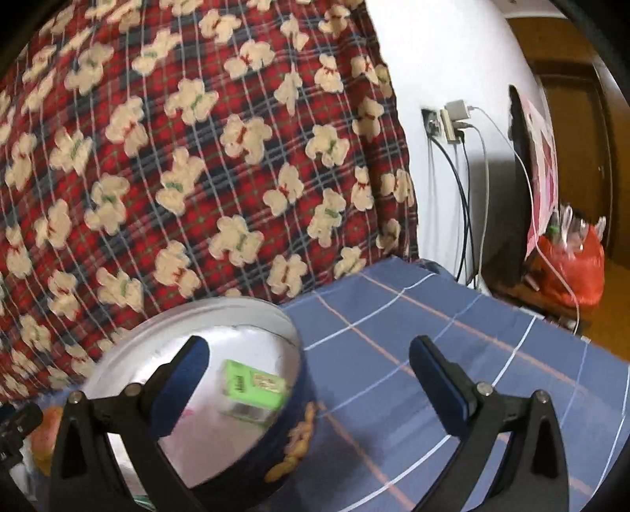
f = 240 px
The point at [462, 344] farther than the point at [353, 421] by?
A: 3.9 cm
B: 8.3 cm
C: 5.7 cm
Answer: A: 3.9 cm
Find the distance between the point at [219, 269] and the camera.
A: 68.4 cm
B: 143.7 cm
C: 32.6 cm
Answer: C: 32.6 cm
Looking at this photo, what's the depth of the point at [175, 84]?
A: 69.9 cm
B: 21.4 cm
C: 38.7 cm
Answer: B: 21.4 cm
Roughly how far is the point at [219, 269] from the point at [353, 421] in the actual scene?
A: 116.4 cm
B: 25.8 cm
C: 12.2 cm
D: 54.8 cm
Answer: B: 25.8 cm
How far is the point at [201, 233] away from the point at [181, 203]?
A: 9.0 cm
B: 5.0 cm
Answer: B: 5.0 cm
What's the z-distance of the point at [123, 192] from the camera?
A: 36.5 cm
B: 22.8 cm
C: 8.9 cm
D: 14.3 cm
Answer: B: 22.8 cm
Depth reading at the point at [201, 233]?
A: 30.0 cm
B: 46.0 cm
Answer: A: 30.0 cm
